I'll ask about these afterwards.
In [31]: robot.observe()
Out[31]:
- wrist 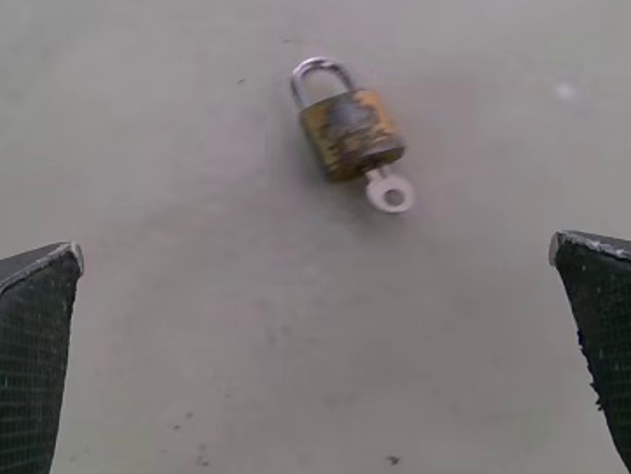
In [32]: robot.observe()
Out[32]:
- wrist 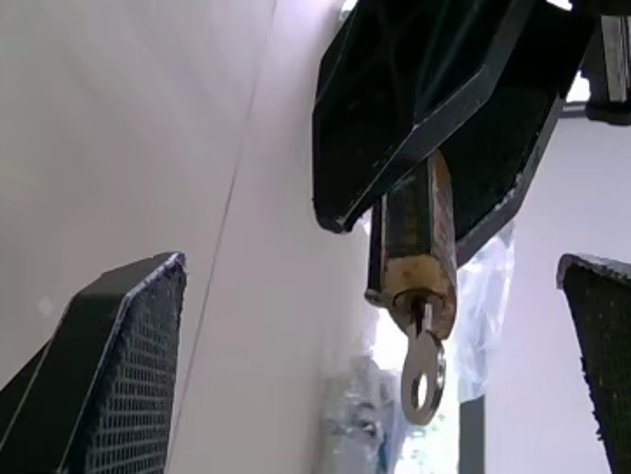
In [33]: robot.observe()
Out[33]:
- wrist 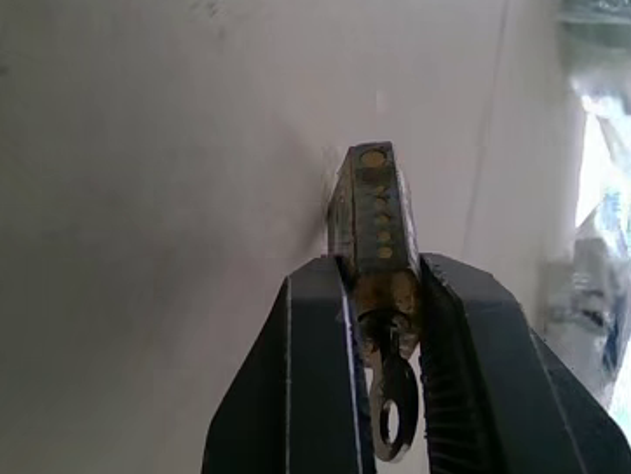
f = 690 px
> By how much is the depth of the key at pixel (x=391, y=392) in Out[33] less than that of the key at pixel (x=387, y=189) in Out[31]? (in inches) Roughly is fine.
5in
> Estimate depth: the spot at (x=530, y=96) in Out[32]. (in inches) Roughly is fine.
5in
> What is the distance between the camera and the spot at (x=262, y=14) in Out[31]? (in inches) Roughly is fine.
9in
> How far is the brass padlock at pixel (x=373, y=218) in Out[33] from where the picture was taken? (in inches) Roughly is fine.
4in
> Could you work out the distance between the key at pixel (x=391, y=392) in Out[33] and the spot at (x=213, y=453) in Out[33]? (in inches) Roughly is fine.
1in
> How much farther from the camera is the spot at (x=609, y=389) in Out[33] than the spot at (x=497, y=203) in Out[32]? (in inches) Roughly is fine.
11in
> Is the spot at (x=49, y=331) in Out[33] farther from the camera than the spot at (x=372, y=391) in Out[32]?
no
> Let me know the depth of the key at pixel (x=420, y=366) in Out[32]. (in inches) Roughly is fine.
3in
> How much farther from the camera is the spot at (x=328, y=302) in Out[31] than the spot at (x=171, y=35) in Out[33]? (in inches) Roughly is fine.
4in
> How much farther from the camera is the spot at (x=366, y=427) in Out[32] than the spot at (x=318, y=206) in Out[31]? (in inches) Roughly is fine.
9in
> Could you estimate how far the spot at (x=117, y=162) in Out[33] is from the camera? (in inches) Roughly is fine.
3in
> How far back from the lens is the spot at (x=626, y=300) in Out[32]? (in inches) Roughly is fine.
3in
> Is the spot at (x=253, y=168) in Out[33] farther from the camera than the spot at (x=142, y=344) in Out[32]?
yes
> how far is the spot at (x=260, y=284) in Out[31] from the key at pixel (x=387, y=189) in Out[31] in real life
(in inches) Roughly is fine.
2in
